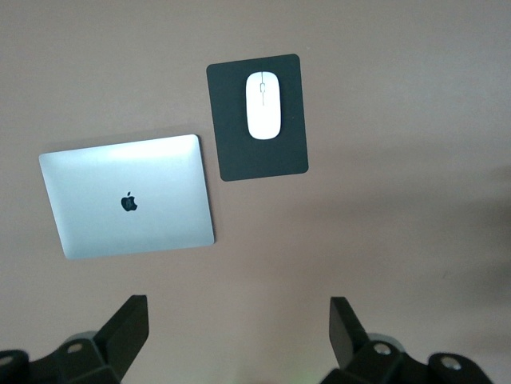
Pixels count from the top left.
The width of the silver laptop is 21.1 centimeters.
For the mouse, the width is 5.7 centimeters.
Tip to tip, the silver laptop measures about 30.7 centimeters.
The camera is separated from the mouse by 52.8 centimeters.
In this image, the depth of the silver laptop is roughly 58.9 centimeters.
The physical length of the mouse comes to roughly 11.4 centimeters.
